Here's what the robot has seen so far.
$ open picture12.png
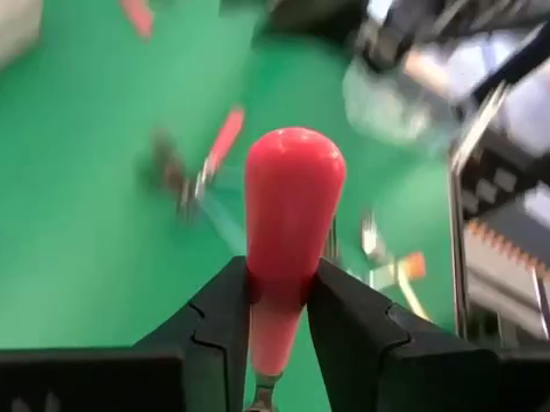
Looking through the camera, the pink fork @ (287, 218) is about 3.1 inches away.
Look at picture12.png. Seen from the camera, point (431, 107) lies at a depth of 27.1 inches.
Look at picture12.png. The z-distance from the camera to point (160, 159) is 14.9 inches.
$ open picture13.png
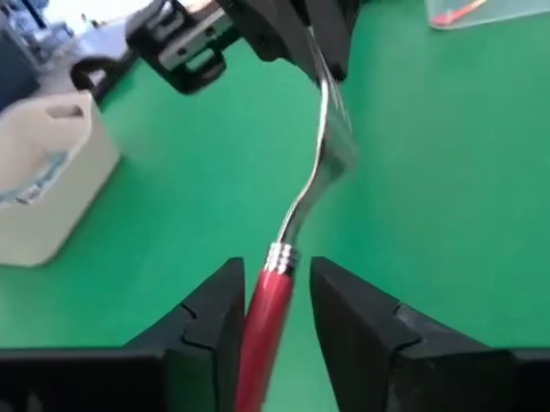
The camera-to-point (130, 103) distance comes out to 21.6 inches.
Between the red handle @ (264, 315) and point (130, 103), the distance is 21.0 inches.
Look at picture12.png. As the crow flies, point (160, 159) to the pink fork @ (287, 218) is 12.9 inches.
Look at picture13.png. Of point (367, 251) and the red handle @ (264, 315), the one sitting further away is point (367, 251).
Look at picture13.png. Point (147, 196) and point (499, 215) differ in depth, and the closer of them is point (499, 215).
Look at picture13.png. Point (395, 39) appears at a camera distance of 18.5 inches.
